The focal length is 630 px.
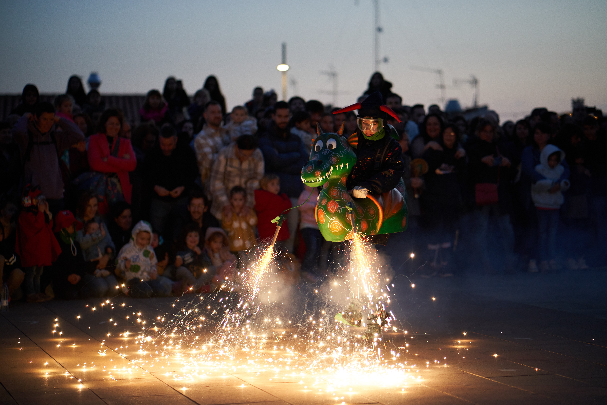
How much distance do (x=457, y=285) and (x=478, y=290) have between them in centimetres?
39

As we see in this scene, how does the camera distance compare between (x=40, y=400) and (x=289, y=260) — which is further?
(x=289, y=260)

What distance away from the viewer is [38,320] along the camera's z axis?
650 centimetres

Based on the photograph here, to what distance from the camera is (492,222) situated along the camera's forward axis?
10.4 meters

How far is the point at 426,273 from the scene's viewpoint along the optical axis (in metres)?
9.67

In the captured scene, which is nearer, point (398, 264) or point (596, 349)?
point (596, 349)

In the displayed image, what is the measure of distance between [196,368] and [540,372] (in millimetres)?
2510

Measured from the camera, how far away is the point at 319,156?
17.2 feet

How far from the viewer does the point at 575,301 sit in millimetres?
7832

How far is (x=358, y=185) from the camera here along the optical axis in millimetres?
5211

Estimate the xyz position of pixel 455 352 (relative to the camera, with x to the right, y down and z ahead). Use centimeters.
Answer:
(125, 124, 523)

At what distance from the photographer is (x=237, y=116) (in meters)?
9.52

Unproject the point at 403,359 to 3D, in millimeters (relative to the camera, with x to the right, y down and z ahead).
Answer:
(783, 1234, 4973)

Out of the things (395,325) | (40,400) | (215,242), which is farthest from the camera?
(215,242)

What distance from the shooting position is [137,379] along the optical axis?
14.3 feet

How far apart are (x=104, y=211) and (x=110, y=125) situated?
46.9 inches

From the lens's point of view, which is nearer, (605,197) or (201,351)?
(201,351)

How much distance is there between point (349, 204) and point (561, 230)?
7.05m

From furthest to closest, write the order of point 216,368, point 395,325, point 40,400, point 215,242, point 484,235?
point 484,235 > point 215,242 > point 395,325 > point 216,368 > point 40,400

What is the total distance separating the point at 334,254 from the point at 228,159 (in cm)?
338

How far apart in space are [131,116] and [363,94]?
18807 millimetres

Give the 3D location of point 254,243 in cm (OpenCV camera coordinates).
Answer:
(-66, 55, 852)

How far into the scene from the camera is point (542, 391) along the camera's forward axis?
4.12m
